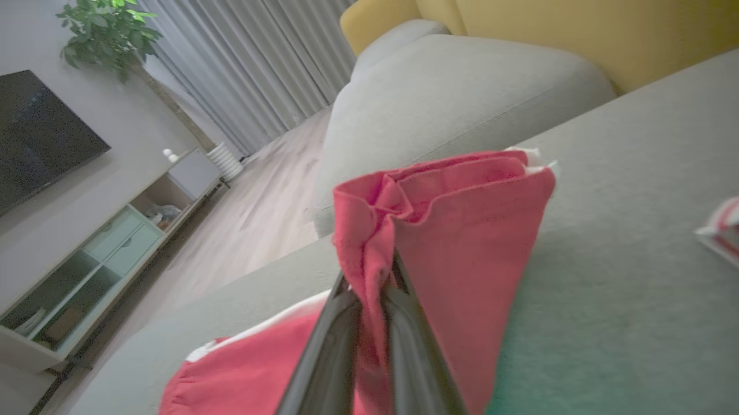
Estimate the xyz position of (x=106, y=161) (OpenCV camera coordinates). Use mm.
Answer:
(-2139, -564, 2225)

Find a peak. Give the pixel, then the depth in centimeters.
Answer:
[455, 230], 14.8 centimeters

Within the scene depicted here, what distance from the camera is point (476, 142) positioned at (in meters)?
0.447

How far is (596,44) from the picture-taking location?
43.7 centimetres

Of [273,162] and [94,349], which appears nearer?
[94,349]

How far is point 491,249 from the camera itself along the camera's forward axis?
0.503 ft

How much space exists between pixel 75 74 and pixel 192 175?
3.989 feet

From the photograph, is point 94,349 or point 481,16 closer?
point 481,16

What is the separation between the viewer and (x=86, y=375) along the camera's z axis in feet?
4.686

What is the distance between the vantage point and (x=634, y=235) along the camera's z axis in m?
0.154

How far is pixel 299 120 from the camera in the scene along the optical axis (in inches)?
140.30

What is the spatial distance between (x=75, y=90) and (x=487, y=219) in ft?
11.129

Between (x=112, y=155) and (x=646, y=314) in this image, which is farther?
(x=112, y=155)

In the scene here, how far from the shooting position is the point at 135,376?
13.76 inches

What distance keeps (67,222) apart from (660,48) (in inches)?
113.06

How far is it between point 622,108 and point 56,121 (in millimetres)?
3060

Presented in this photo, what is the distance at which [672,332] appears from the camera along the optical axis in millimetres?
116

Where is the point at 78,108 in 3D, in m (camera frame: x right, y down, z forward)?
(-2.338, -0.978, 2.150)
